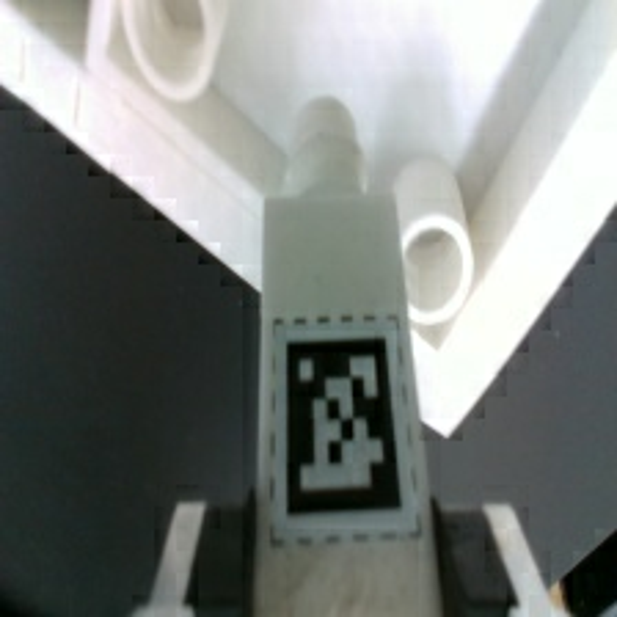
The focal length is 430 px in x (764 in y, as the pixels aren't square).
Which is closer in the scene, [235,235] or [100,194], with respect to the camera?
[235,235]

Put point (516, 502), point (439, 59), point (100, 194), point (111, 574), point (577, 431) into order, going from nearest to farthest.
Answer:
point (439, 59), point (100, 194), point (577, 431), point (516, 502), point (111, 574)

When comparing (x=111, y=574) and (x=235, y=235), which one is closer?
(x=235, y=235)

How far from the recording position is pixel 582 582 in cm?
81.6

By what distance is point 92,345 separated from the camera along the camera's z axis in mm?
255

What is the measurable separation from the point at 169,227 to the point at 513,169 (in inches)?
6.29

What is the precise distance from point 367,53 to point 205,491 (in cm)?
20.1

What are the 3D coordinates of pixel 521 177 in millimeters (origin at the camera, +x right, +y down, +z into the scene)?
(83, -28, 173)

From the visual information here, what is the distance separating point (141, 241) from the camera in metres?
0.22

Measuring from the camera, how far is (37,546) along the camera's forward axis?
13.39 inches

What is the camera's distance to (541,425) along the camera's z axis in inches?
9.82

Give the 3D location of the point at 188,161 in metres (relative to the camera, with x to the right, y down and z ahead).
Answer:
(-0.049, -0.032, 0.173)

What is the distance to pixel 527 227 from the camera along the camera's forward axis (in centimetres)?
17.0

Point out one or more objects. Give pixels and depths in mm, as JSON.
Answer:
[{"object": "round corner socket", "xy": [436, 263], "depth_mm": 198}]

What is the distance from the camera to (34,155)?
21.0 centimetres

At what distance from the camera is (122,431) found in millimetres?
281

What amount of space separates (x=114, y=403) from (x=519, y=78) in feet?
0.80

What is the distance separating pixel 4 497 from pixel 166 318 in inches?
7.16
